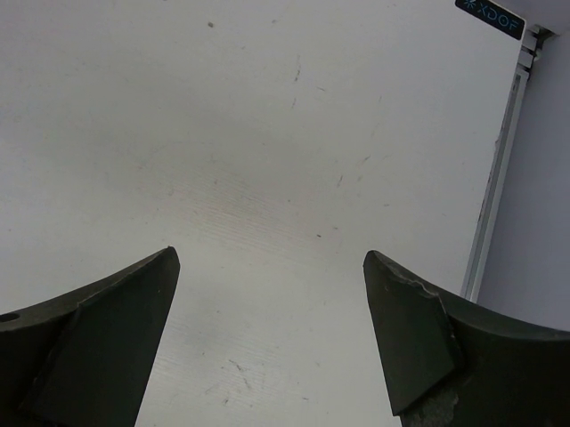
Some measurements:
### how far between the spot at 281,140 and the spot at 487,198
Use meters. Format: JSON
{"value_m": 0.276}

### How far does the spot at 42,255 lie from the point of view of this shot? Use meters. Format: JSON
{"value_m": 0.331}

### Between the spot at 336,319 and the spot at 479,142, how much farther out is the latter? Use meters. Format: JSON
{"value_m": 0.063}

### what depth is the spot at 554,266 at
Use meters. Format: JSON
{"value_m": 0.375}

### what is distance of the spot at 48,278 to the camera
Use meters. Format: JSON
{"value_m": 0.330}

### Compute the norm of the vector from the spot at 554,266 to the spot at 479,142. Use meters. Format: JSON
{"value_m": 0.171}

